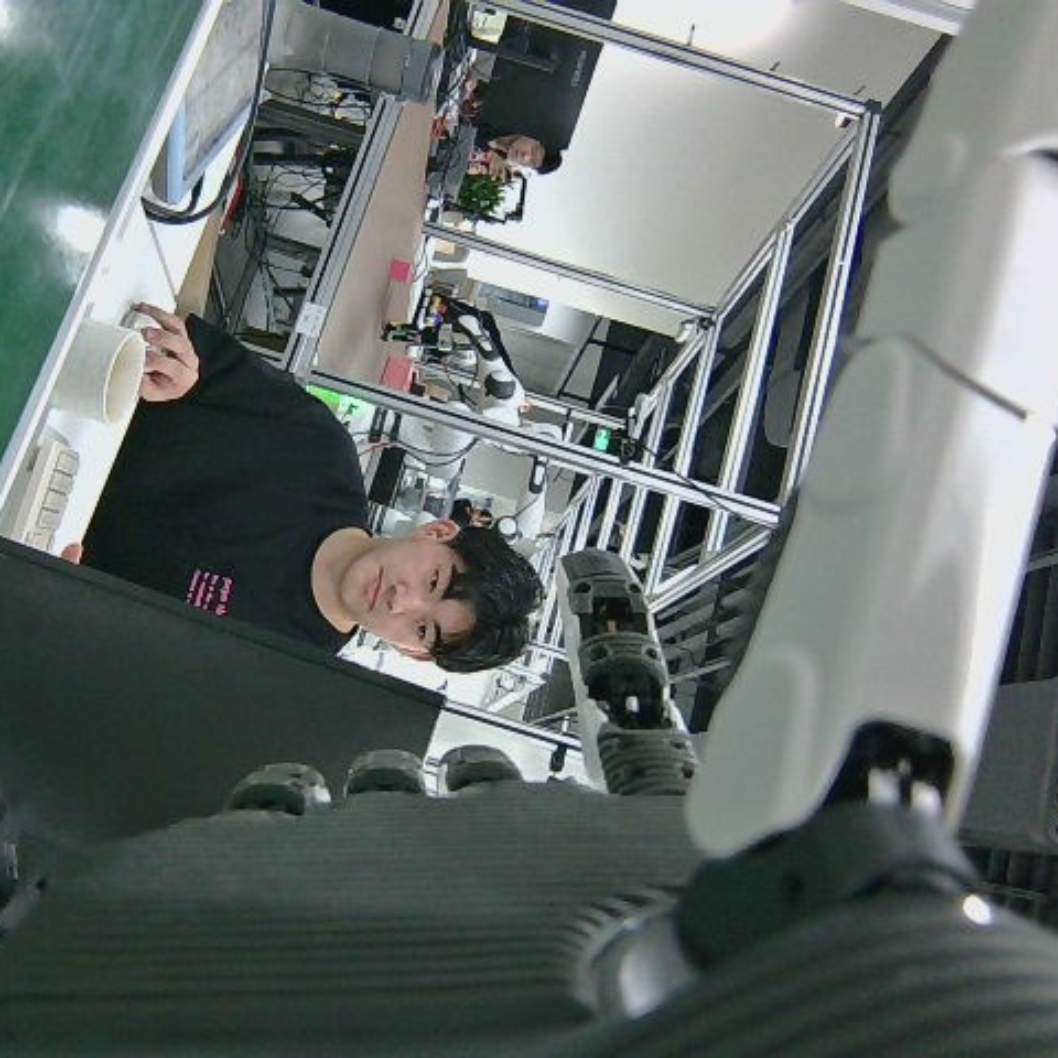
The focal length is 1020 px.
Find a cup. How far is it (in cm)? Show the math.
Location: (100, 375)
Opposite edges: (87, 415), (117, 327)
Apparent size = √((117 - 87)² + (415 - 327)²) = 93 px
Actual size ≈ 7.7 cm
Depth = focal length · actual size / apparent size = 1020 · 7.7 / 93 = 84.5 cm
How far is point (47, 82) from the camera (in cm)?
20.0
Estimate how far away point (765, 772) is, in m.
0.09
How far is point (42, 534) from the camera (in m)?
0.98
